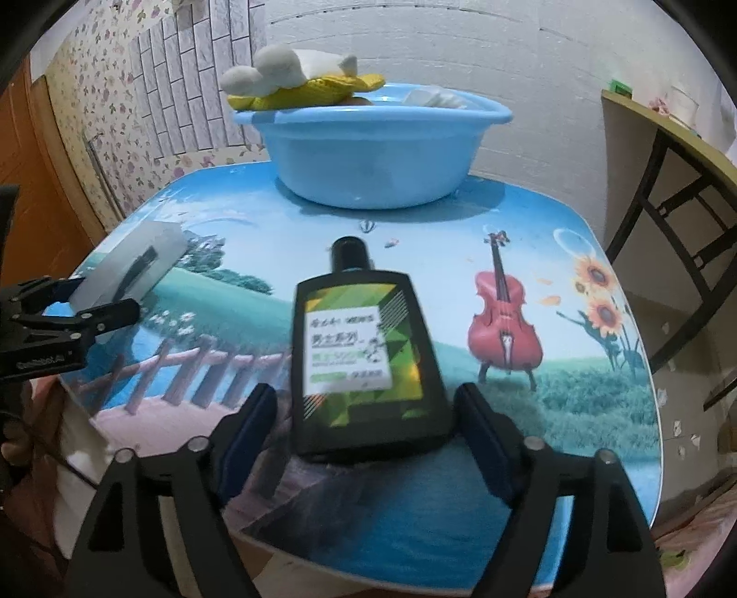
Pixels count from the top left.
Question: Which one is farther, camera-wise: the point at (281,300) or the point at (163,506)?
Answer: point at (281,300)

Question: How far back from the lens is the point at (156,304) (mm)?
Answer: 163

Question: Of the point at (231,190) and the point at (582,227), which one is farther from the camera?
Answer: point at (231,190)

